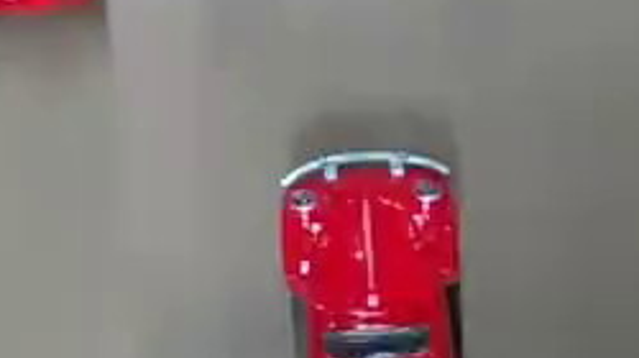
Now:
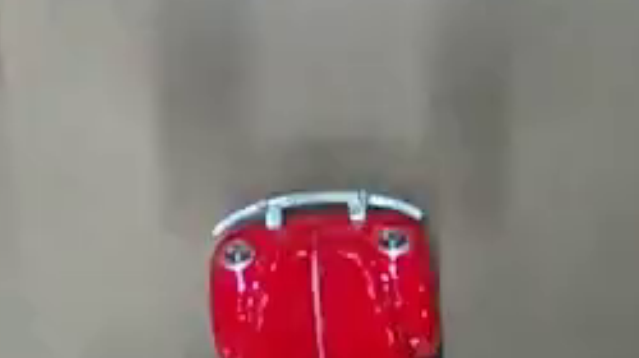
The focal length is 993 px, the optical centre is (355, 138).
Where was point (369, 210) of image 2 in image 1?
[406, 167]
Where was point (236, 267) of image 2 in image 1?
[302, 209]
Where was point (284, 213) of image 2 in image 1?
[340, 168]
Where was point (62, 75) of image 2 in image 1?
[159, 55]
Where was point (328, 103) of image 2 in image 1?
[372, 81]
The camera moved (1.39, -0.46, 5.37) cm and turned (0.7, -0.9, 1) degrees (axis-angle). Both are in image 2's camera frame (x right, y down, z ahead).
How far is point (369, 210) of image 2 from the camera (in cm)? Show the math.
In image 1: (406, 167)
Lens distortion: small
Corrected for the turn = (406, 167) rotated by (-0.7, 0.9, -1) degrees = (422, 178)
Shift in x = 422 - 369 = 53 px
Pixels from centre = 422 - 355 = 67 px
Depth = (focal length · move right - pixels from centre · move ahead) / shift = (993 · 1.39 - 67 · 5.37) / 53 = (1380.27 - 359.79) / 53 = 1020.48 / 53 = 19.3 cm
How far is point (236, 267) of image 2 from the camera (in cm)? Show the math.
In image 1: (302, 209)
Lens distortion: small
Corrected for the turn = (302, 209) rotated by (-0.7, 0.9, -1) degrees = (319, 222)
Shift in x = 319 - 236 = 83 px
Pixels from centre = 319 - 355 = -36 px
Depth = (focal length · move right - pixels from centre · move ahead) / shift = (993 · 1.39 - (-36) · 5.37) / 83 = (1380.27 - (-193.32)) / 83 = 1573.59 / 83 = 19.0 cm
